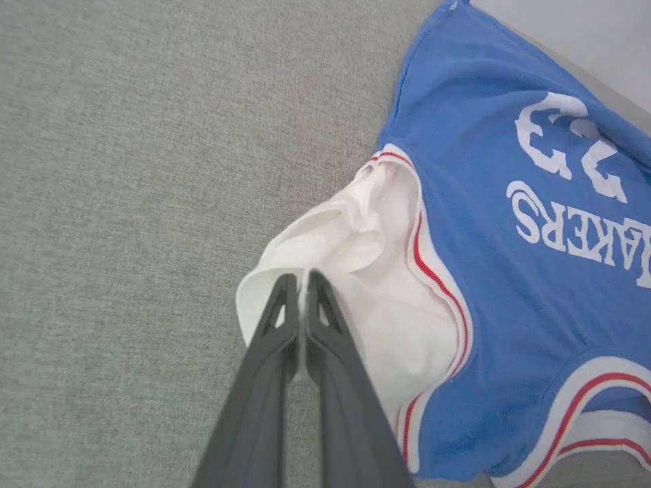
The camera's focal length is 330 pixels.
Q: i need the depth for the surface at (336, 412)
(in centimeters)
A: Estimated at 6.3cm.
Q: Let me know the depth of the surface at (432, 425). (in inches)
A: About 6.1in from the camera.
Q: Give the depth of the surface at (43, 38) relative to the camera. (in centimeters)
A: 14.0cm.
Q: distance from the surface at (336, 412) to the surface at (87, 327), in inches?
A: 4.2in or so.
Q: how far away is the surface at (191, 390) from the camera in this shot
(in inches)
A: Roughly 5.1in from the viewpoint.
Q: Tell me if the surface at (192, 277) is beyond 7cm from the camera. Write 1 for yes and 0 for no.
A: 1
